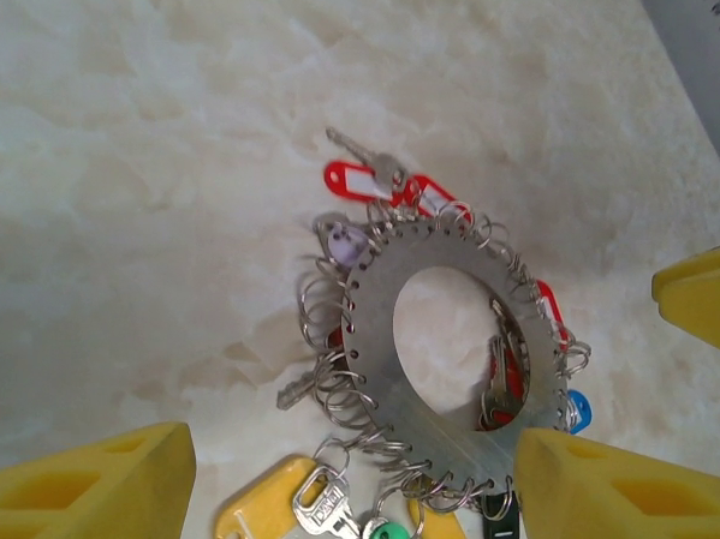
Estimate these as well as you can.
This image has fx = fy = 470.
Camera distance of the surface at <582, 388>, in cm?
Close to 29.8 cm.
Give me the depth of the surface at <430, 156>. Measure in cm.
The surface at <430, 156> sits about 29.6 cm away.
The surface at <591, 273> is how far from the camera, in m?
It's 0.344 m away.
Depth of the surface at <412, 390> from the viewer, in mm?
213 mm, roughly.
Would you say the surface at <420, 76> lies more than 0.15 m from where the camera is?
Yes
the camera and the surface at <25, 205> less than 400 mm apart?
Yes
